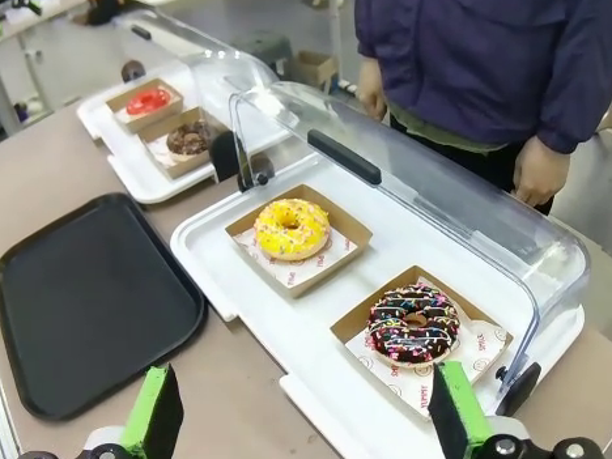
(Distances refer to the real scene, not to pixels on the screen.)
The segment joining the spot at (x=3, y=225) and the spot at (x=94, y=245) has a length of 24 centimeters.
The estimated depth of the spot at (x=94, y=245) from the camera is 66 centimeters.
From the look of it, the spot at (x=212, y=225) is 64 centimeters from the camera.
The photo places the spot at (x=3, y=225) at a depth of 73 centimeters.
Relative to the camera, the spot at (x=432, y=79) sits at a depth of 66 centimeters.
